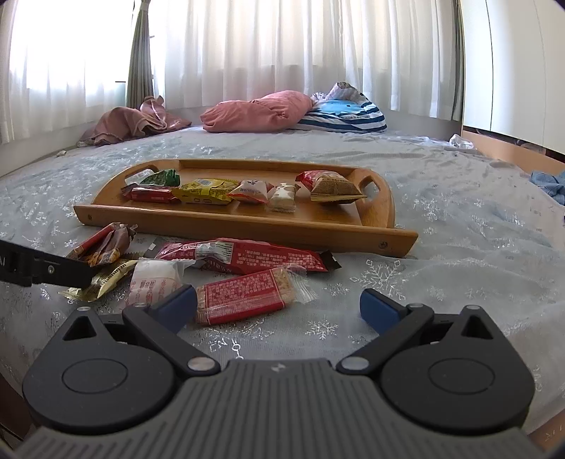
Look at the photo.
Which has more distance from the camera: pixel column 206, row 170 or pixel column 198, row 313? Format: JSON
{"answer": "pixel column 206, row 170"}

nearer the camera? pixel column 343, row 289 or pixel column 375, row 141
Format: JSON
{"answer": "pixel column 343, row 289"}

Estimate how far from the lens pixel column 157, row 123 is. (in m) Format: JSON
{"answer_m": 1.308}

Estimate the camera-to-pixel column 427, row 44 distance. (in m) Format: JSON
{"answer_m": 1.262}

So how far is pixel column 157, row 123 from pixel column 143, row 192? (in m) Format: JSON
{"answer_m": 1.250}

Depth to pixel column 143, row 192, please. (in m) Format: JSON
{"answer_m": 0.305}

